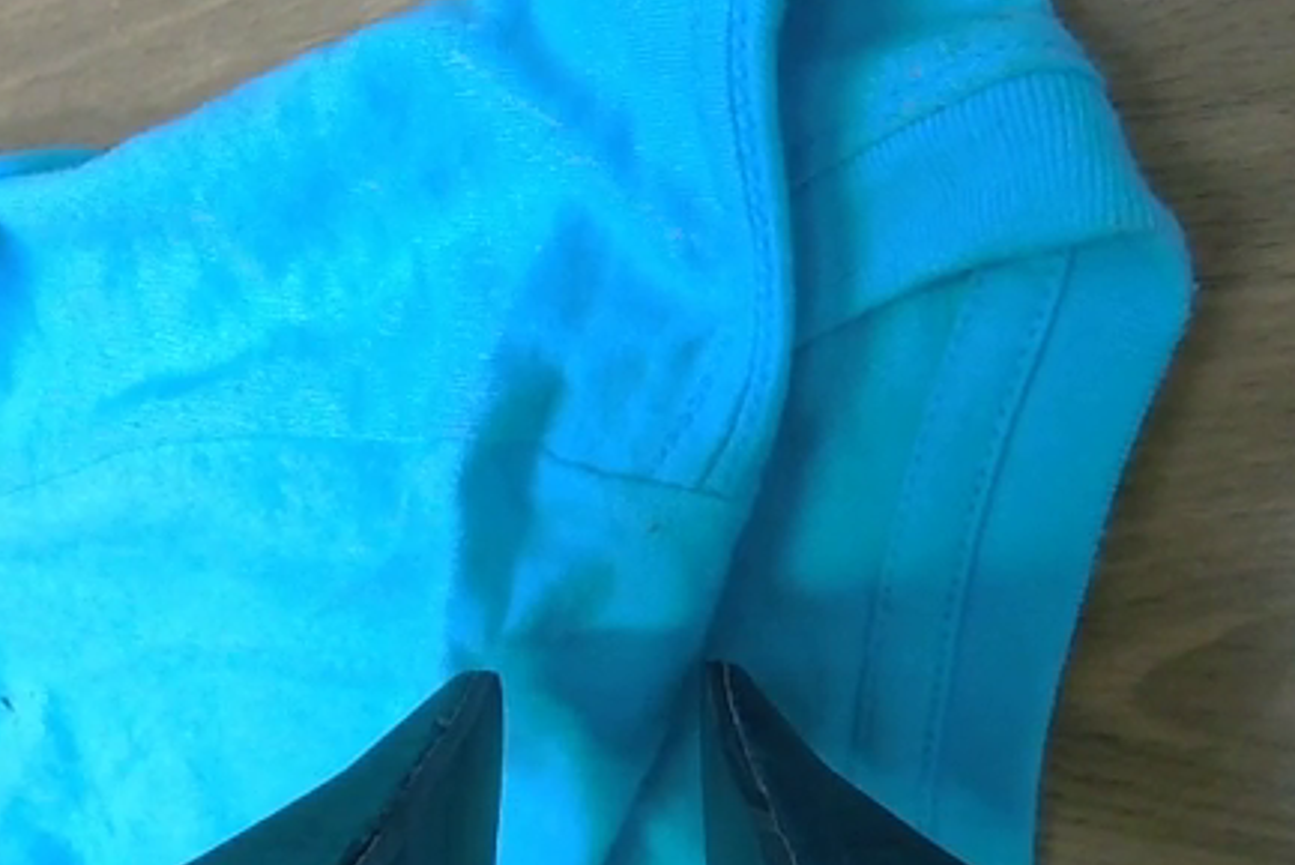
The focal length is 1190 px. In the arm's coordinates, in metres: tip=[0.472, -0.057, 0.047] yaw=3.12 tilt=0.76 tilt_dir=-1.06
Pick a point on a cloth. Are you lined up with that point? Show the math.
Cloth: at (683, 294)
Where the gripper would land, going straight down: (620, 678)
Error right in the image ~ 0.010 m
Error up in the image ~ 0.049 m
Image right, in the arm's axes = (cos(yaw), sin(yaw)) = (cos(3.12), sin(3.12)) = (-1.000, 0.022)
Image up, in the arm's axes = (-sin(yaw), cos(yaw)) = (-0.022, -1.000)
Move = error right * image right + error up * image up = 0.010 * (-1.000, 0.022) + 0.049 * (-0.022, -1.000) = (-0.011, -0.049) m
Target = tip + move = (0.472, -0.057) + (-0.011, -0.049) = (0.461, -0.106) m
Length of the move = sqrt((-0.011)**2 + (-0.049)**2) = 0.050 m
Lined up (within 0.02 m)? 0.050 >= 0.02, so no
